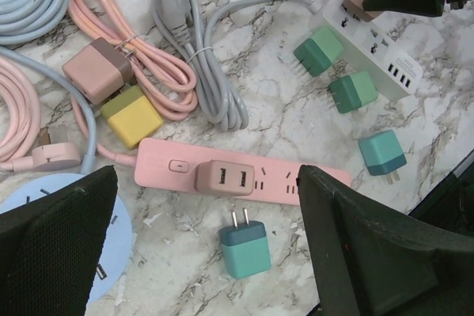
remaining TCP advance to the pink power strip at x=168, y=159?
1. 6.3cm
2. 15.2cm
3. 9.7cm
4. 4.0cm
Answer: 3
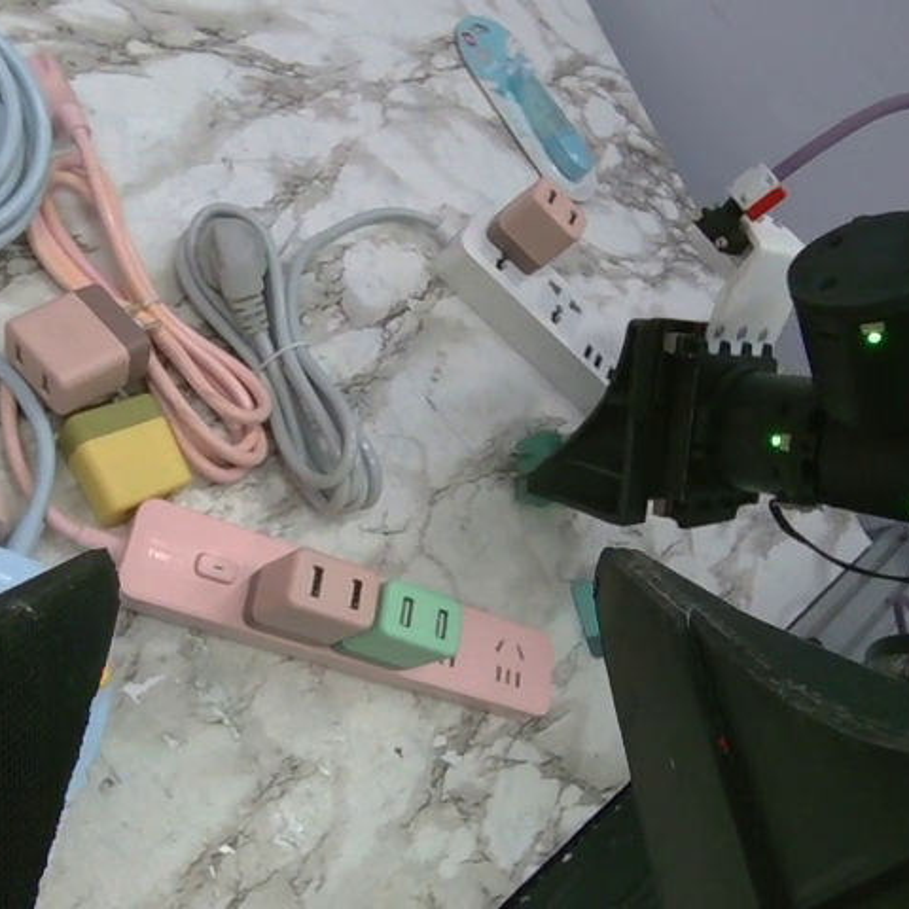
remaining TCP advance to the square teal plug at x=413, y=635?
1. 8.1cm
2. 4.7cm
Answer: 1
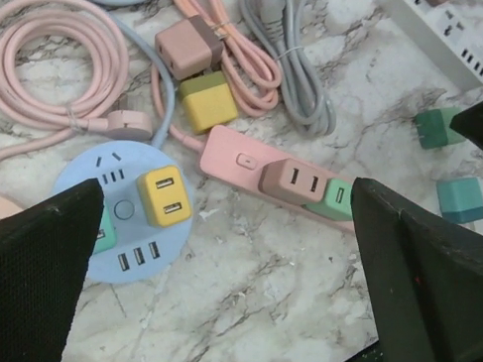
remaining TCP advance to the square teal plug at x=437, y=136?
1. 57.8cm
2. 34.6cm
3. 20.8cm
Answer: 3
